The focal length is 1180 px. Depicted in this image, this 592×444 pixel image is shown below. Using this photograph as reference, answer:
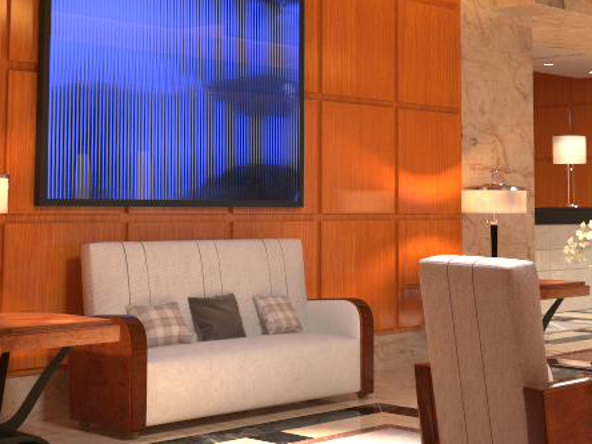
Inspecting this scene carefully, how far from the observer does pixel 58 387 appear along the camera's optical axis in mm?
6470

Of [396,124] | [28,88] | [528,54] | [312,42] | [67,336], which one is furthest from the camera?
[528,54]

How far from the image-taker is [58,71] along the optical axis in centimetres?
630

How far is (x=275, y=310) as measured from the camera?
6930 mm

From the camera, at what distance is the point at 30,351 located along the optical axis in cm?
628

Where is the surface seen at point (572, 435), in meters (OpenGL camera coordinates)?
(0.86, -0.66, -3.75)

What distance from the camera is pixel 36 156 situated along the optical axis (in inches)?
246

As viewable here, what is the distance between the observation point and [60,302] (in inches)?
252

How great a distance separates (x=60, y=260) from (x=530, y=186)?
15.2ft

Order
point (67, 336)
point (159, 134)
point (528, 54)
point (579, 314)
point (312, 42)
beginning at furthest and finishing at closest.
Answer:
point (579, 314) > point (528, 54) > point (312, 42) > point (159, 134) > point (67, 336)

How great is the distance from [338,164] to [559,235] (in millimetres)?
5684

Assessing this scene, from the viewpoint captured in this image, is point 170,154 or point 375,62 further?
point 375,62

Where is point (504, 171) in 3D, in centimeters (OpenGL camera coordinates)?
(167, 41, -947)

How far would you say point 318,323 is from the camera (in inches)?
286

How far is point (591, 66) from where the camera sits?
14851 mm

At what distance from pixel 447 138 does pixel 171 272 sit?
120 inches

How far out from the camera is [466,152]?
29.8ft

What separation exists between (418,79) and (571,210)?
16.5 feet

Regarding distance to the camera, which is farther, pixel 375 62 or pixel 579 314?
pixel 579 314

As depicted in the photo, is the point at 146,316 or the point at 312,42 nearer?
the point at 146,316

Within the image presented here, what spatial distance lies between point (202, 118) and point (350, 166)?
4.63 feet

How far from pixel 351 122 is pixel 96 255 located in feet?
8.04

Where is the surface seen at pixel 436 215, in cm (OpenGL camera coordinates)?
(104, 5, -880)
